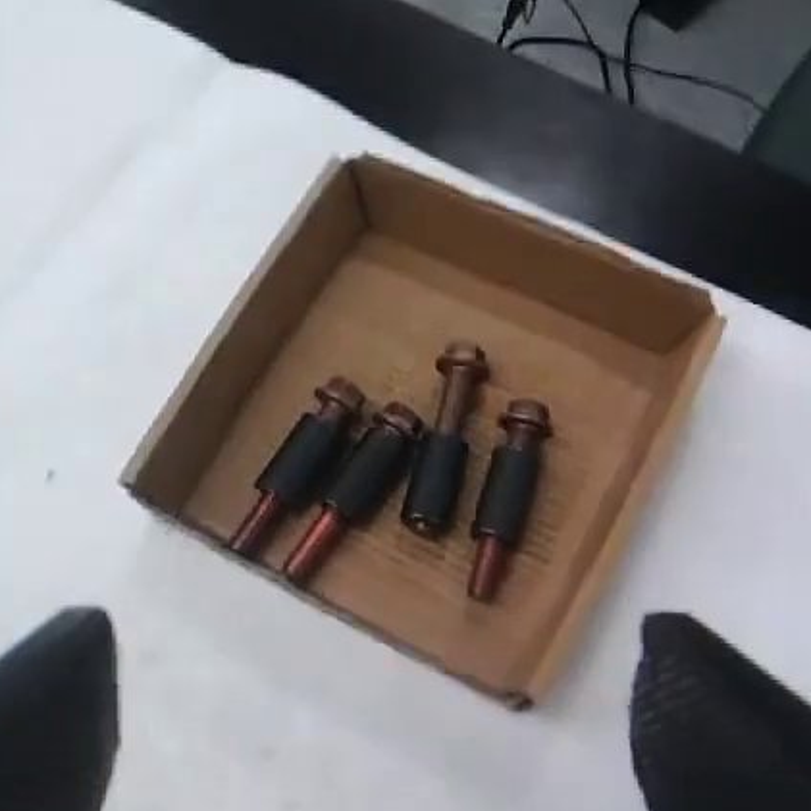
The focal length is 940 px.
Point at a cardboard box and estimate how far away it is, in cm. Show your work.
Position in the image: (220, 382)
Opposite edges: (234, 302), (638, 515)
Span in the image = √((638 - 234)² + (515 - 302)²) = 457 px
Real span ≈ 15.8 cm
Depth = focal length · real span / span in the image = 940 · 15.8 / 457 = 32.5 cm
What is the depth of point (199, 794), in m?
0.318
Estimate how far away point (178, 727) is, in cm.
32.6
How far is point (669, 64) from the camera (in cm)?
132.9
